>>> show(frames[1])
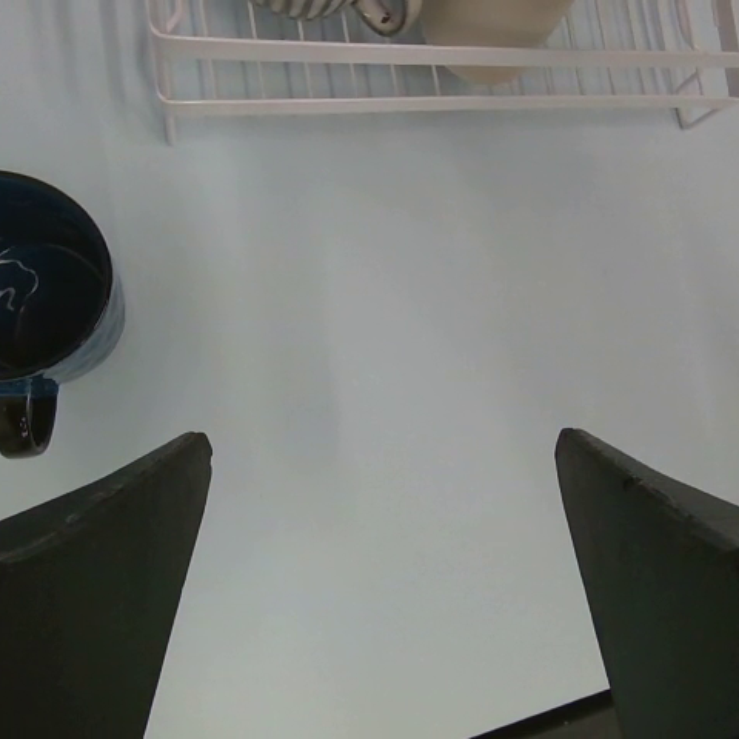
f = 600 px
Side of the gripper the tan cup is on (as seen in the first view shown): right
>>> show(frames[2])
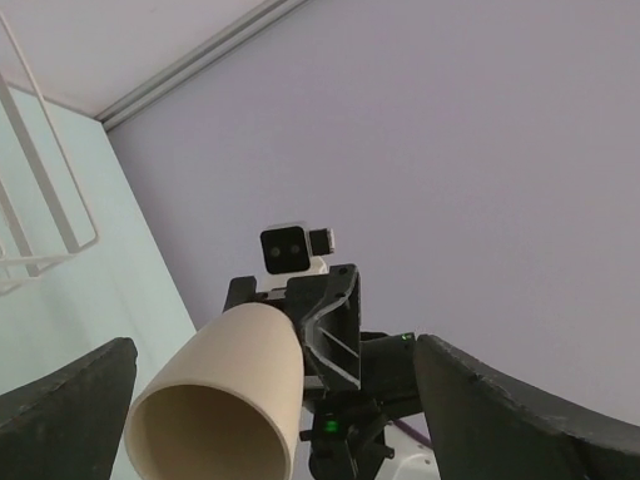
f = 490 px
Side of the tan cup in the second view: left.
